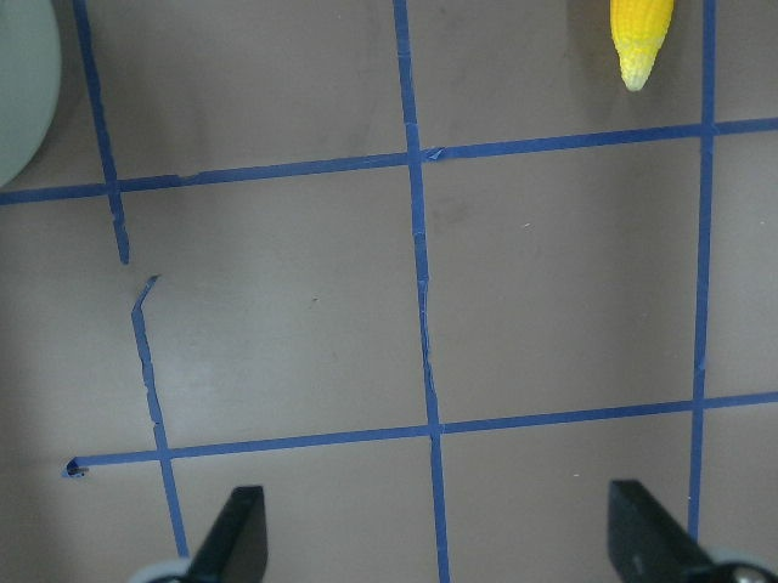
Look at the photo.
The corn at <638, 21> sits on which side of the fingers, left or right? Right.
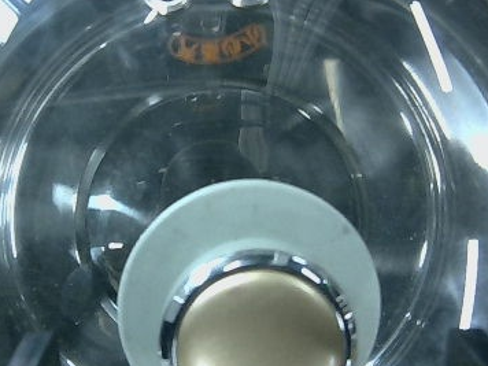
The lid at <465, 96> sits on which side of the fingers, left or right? Right.
